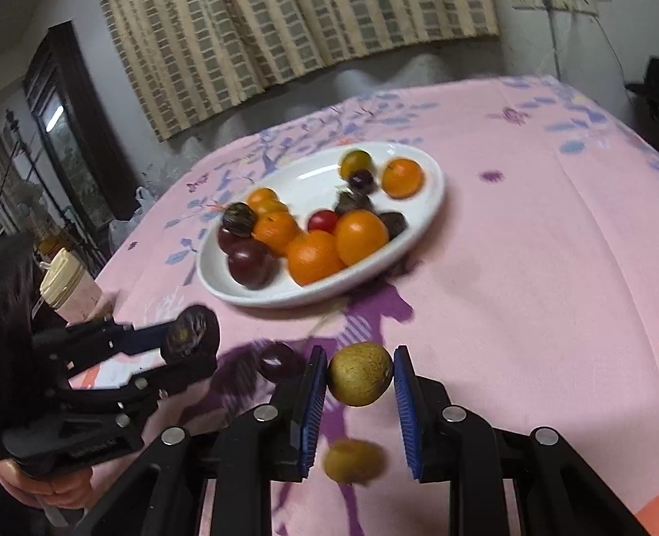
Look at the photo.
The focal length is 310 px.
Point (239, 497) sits 1.8 in from the camera.
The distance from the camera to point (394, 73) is 35.9 in.
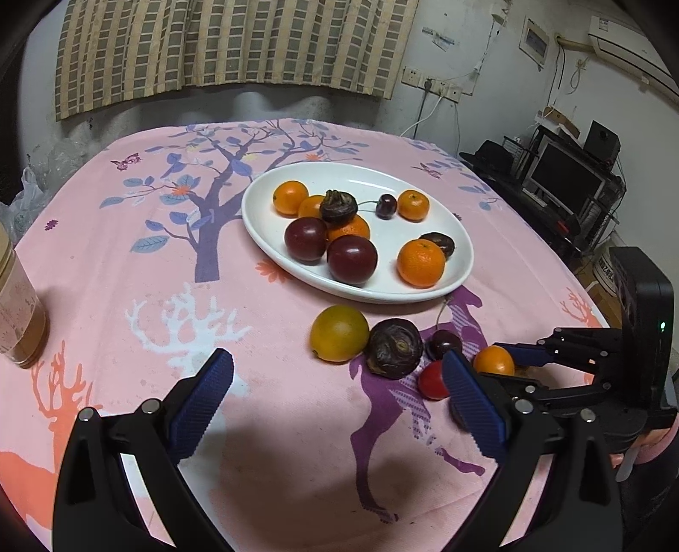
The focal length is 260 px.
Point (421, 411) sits 6.4 in from the camera.
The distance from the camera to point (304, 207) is 10.1 in.
